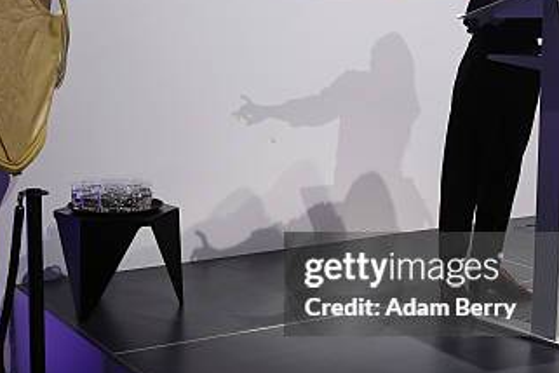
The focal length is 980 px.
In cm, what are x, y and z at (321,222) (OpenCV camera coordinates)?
(17, 15, 417)

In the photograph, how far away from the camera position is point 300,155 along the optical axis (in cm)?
407

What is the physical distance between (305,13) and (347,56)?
0.92 ft

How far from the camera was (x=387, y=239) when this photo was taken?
13.9 feet

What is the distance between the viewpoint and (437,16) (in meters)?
4.34

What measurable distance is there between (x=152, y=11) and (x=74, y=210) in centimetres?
93

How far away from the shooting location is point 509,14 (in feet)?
9.07

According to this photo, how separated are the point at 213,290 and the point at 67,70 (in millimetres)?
937

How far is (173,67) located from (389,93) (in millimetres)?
1053

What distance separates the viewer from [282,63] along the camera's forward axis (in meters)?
3.95

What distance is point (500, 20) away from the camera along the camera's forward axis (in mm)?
3069

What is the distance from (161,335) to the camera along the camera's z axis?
113 inches

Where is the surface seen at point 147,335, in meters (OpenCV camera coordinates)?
(-0.39, 0.43, 2.85)

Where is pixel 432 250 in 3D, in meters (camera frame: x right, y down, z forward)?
(0.61, 0.26, 4.03)

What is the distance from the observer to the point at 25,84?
2.84 m

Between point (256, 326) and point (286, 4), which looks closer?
point (256, 326)

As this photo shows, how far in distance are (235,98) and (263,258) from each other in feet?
2.11

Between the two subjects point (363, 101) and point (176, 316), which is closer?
point (176, 316)

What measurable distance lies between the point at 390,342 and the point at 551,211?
22.7 inches

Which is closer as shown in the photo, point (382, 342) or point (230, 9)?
point (382, 342)

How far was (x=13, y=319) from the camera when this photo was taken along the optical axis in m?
3.28
